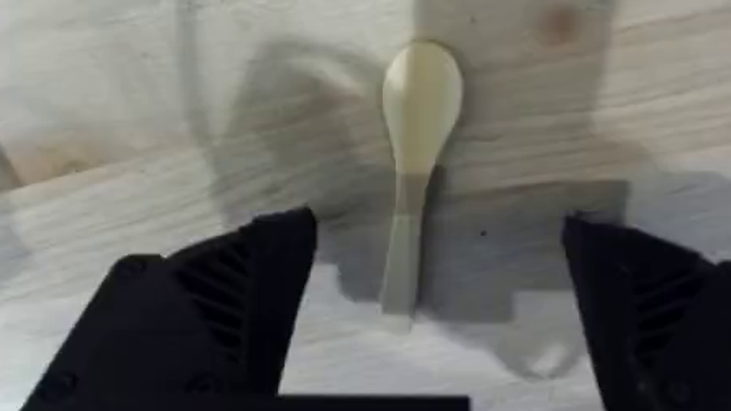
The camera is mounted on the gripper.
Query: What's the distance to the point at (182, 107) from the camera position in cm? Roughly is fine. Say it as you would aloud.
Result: twenty centimetres
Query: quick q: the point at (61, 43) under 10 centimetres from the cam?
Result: no
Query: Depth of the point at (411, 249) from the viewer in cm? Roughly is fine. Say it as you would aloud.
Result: twenty-two centimetres
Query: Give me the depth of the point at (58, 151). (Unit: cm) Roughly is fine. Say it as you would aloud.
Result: twenty-two centimetres
